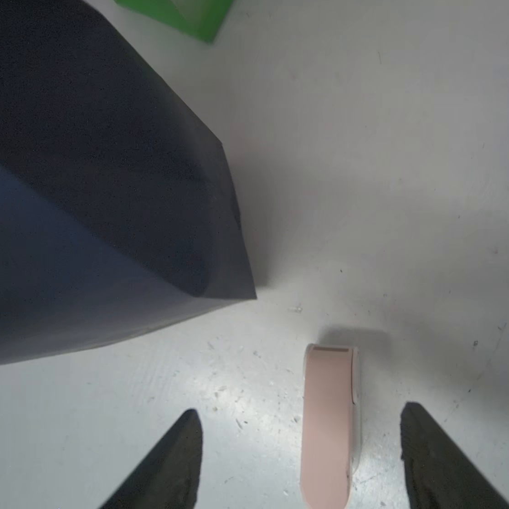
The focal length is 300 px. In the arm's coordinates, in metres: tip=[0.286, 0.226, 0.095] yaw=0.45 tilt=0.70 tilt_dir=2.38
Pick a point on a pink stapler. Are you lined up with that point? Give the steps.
Pink stapler: at (326, 416)
Where the gripper would land if it went straight down: (318, 382)
Offset right in the picture ≈ 0.004 m
Offset up in the picture ≈ -0.014 m
Picture right, in the arm's axes = (cos(yaw), sin(yaw)) = (cos(0.45), sin(0.45)) = (0.900, 0.435)
Picture up, in the arm's axes = (-sin(yaw), cos(yaw)) = (-0.435, 0.900)
Move = offset right × picture right + offset up × picture up = 0.004 × (0.900, 0.435) + (-0.014) × (-0.435, 0.900) = (0.010, -0.011) m
Goal = tip + move = (0.286, 0.226) + (0.010, -0.011) = (0.296, 0.215) m
Distance to move = √(0.010² + (-0.011)²) = 0.015 m
Lined up (within 0.02 m)? 0.015 < 0.02, so yes
